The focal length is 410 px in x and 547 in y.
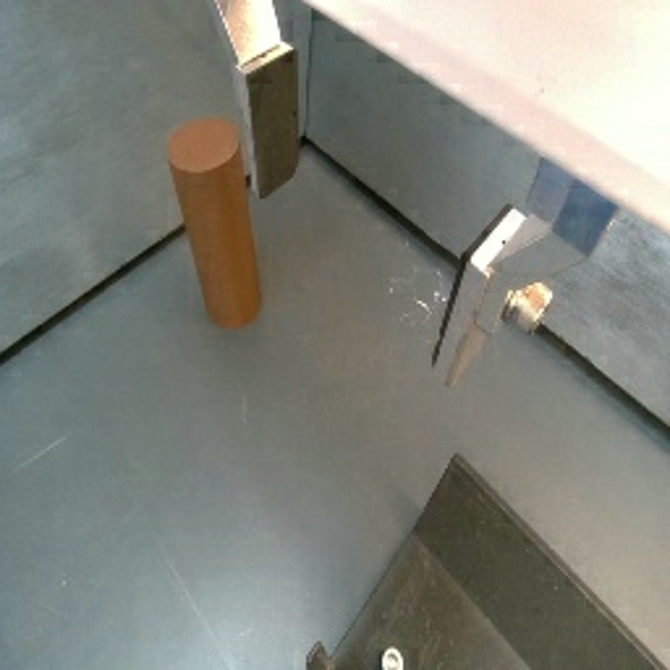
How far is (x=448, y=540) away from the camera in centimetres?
21.0

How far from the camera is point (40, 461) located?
24.5 cm

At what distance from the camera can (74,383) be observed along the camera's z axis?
0.891ft

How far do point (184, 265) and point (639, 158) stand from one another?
12.10 inches

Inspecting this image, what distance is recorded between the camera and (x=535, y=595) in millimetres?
188

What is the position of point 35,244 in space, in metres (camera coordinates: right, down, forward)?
(-0.202, -0.048, 0.280)

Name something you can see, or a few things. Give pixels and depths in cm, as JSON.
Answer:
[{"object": "slim brown cylinder peg", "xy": [218, 223], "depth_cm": 23.6}]

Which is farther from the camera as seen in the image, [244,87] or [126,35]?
[126,35]

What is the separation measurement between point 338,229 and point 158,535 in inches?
8.54

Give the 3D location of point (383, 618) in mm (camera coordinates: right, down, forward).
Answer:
(28, 104, 201)

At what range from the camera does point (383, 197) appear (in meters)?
0.349

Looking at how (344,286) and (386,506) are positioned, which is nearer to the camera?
(386,506)

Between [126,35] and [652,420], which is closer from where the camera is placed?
[652,420]

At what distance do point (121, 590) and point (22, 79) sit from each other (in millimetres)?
249

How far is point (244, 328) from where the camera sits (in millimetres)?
293

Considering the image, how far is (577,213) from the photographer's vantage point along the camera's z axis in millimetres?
88

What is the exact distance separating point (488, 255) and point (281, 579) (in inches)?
6.61

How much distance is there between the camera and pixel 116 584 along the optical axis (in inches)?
8.41
